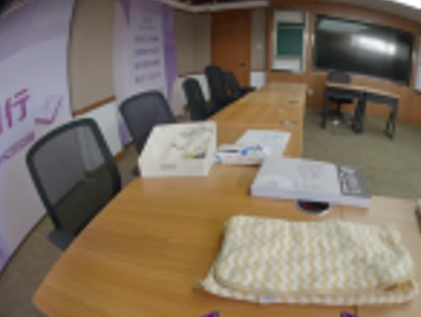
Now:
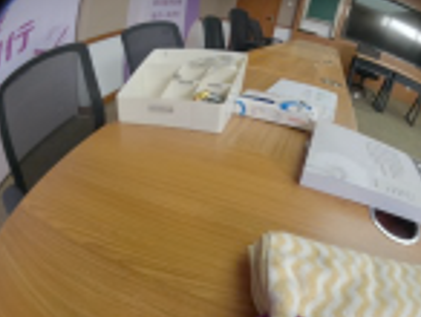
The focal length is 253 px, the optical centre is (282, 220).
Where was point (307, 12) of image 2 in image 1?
[276, 52]
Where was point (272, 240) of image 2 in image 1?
[233, 220]
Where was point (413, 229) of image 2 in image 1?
[327, 206]
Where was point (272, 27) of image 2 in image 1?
[248, 73]
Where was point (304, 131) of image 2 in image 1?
[257, 165]
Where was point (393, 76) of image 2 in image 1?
[364, 96]
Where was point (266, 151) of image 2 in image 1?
[234, 181]
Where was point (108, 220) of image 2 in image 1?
[150, 225]
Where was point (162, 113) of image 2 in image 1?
[170, 169]
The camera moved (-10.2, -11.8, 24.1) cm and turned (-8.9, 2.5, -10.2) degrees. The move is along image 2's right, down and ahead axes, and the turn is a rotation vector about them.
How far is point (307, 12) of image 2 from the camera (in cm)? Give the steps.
Match in image 1: (276, 52)
Lens distortion: too large to triangulate
Depth ≈ 373.9 cm
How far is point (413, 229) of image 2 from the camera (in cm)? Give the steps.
Match in image 1: (327, 206)
Lens distortion: too large to triangulate
Depth ≈ 32.8 cm
